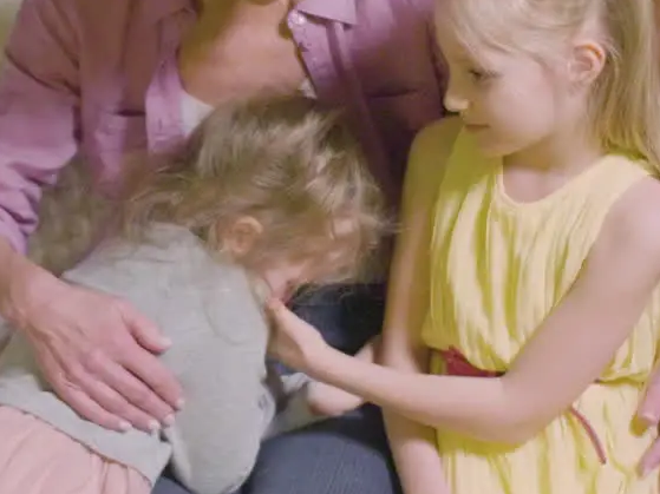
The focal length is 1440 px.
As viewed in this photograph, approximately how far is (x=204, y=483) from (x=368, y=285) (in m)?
0.30

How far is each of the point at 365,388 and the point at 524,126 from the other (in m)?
0.28

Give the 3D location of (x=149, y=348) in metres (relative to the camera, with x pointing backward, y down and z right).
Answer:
(-1.33, 0.09, -0.17)

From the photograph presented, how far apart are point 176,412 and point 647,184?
480 millimetres

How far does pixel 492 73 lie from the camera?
1202mm

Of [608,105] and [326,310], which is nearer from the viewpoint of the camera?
[608,105]

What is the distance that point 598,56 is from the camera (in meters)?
1.21

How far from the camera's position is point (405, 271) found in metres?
1.40

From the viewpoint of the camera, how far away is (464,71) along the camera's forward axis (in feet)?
4.01

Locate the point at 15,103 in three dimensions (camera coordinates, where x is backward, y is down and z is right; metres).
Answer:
(-1.48, -0.15, -0.33)

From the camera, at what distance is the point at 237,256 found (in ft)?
4.44

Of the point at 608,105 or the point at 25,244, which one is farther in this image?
the point at 25,244

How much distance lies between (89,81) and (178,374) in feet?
1.10

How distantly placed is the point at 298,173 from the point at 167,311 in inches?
7.1

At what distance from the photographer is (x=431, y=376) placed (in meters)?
1.32

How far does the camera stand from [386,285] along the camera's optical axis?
4.99ft

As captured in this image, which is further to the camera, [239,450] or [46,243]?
[46,243]

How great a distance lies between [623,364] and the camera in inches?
53.3

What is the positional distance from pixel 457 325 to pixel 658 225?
209 millimetres

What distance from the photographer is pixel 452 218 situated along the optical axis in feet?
4.45

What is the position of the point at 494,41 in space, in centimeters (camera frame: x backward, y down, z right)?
(-119, -17, 14)
